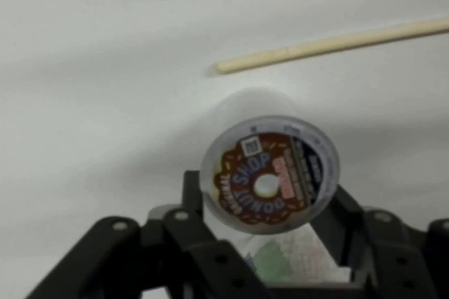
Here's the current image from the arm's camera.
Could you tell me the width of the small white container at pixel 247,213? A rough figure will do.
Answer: approx. 5 centimeters
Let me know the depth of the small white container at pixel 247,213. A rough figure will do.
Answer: approx. 14 centimeters
